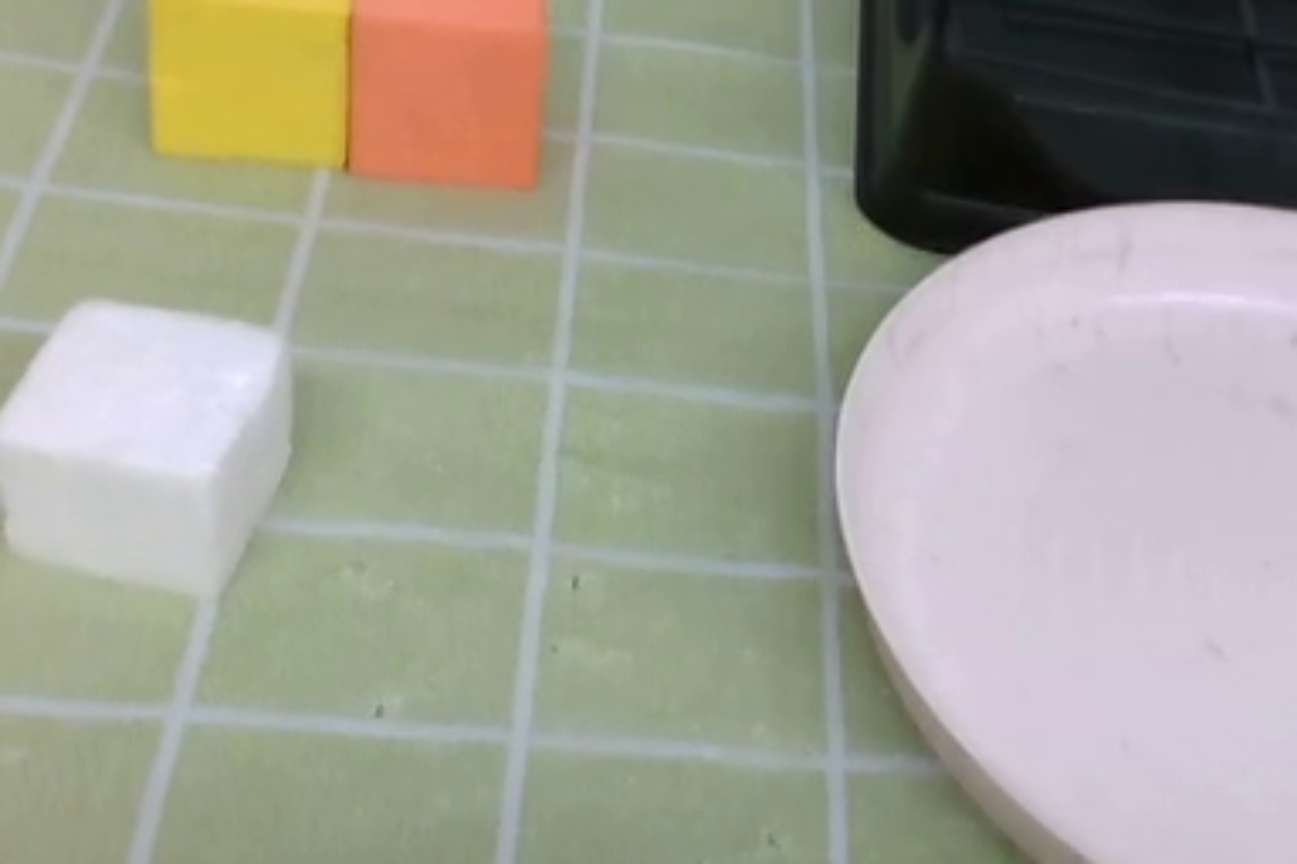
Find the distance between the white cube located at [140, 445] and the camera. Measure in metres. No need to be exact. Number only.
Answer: 0.31
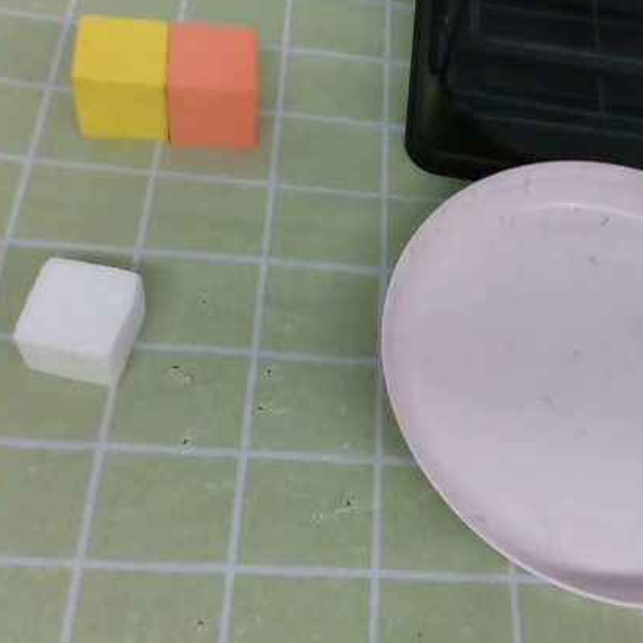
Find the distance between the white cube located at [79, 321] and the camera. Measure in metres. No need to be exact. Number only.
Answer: 0.33
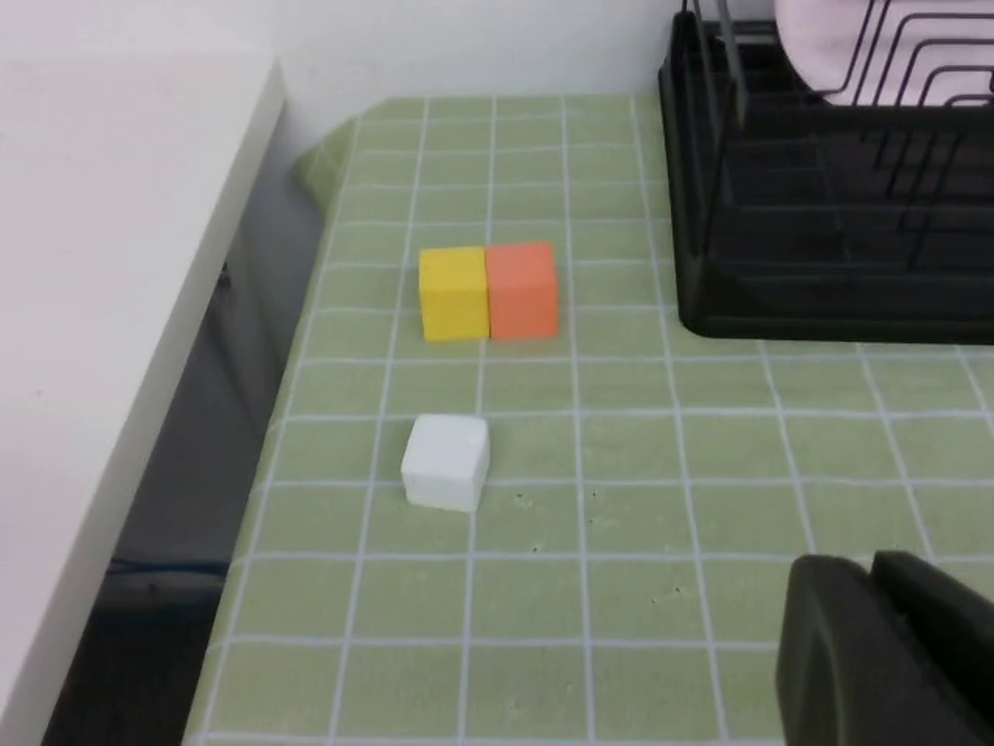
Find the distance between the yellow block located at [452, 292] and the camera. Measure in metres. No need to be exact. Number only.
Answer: 0.49
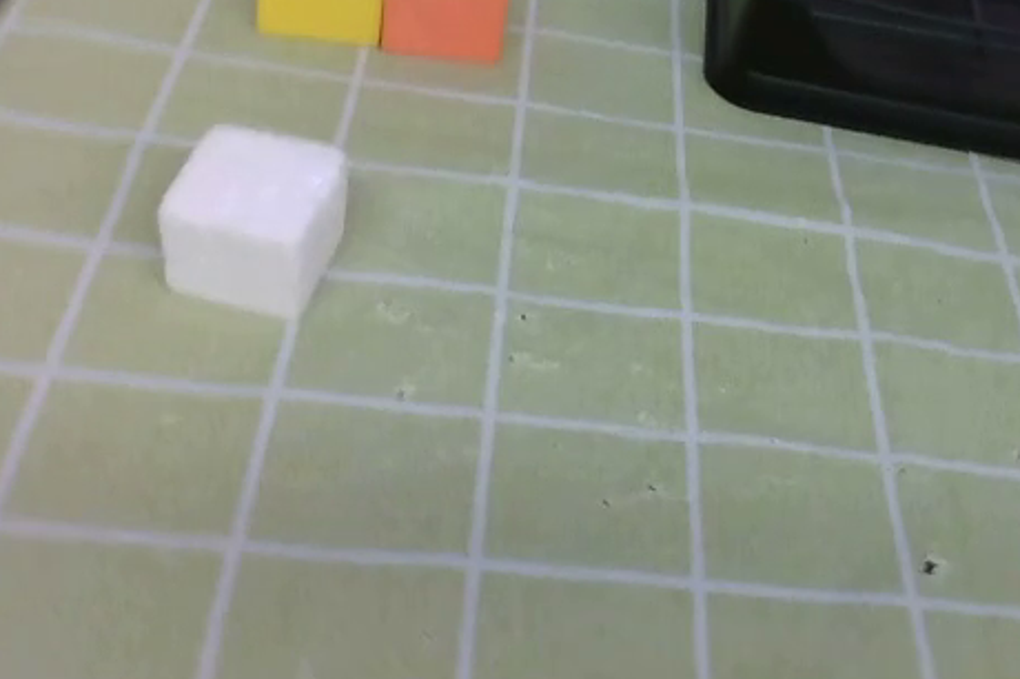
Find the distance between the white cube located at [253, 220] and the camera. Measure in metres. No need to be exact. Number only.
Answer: 0.31
